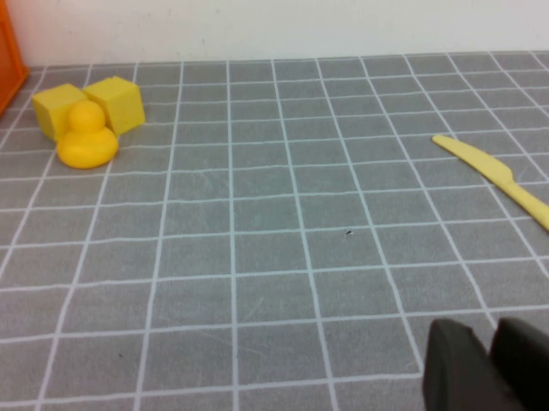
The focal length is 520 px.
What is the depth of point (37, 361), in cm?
28.9
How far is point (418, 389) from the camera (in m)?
0.281
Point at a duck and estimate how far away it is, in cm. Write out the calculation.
Location: (88, 145)
Opposite edges: (70, 110), (96, 166)
Size in pixels = √((96 - 70)² + (166 - 110)²) = 62 px
Physical size ≈ 4.9 cm
Depth = focal length × physical size / size in pixels = 520 × 4.9 / 62 = 41.1 cm
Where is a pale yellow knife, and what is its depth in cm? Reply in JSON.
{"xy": [491, 167], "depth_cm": 44.4}
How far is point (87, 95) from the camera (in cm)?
45.9
